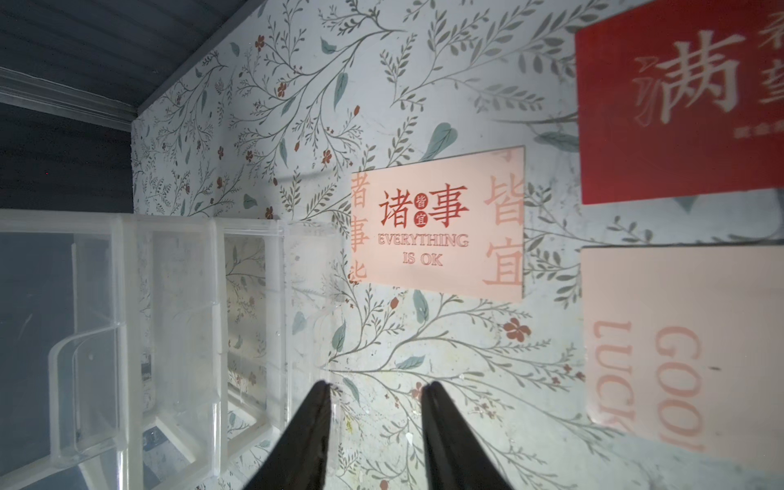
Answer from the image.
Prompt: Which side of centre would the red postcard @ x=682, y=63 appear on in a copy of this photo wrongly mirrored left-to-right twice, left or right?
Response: right

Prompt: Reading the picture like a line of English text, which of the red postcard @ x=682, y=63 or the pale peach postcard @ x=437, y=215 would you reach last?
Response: the red postcard

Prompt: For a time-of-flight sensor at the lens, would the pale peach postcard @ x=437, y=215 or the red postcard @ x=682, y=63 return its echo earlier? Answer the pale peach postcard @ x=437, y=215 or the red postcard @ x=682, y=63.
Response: the red postcard

